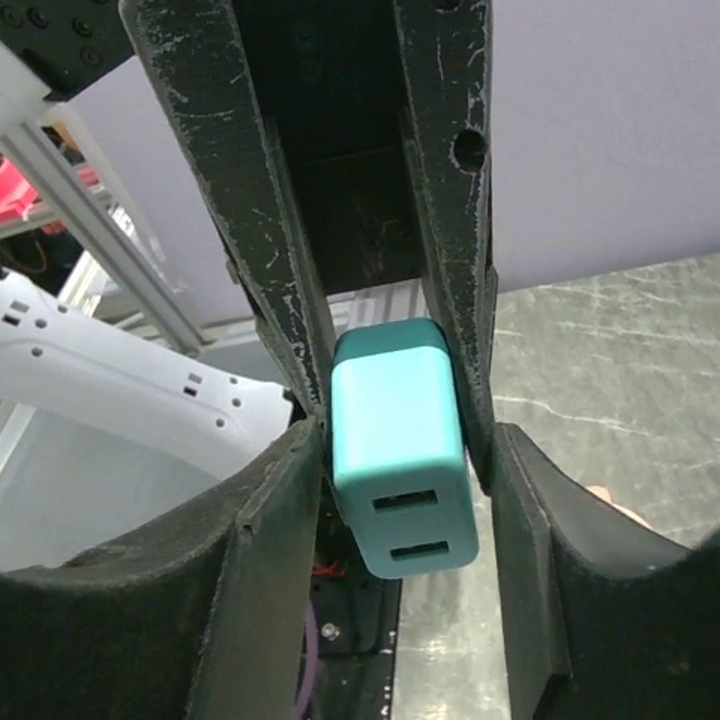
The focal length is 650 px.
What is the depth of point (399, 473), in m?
0.125
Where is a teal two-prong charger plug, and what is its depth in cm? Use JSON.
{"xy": [399, 468], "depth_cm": 12.4}
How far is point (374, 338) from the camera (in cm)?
14.8
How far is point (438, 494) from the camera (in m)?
0.129
